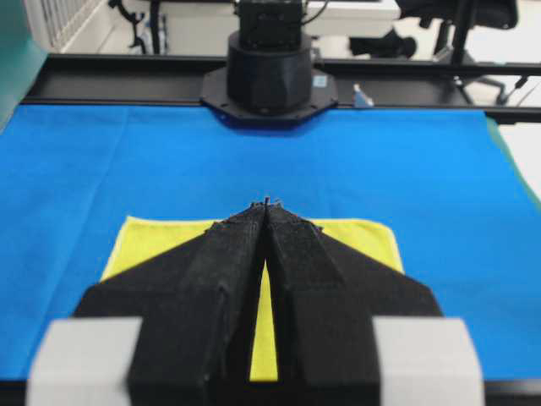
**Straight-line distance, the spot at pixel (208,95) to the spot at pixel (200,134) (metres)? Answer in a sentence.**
Between the spot at pixel (208,95) and the spot at pixel (200,134), the distance is 0.089 m.

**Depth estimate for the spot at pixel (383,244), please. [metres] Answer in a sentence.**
The spot at pixel (383,244) lies at roughly 0.542 m from the camera.

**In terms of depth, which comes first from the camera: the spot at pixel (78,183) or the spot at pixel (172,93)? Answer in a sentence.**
Looking at the spot at pixel (78,183) and the spot at pixel (172,93), what sits nearer the lens is the spot at pixel (78,183).

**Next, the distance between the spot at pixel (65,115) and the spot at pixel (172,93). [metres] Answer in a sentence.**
The real-world distance between the spot at pixel (65,115) and the spot at pixel (172,93) is approximately 0.165 m.

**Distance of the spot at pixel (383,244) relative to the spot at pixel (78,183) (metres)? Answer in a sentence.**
The direct distance between the spot at pixel (78,183) and the spot at pixel (383,244) works out to 0.361 m.

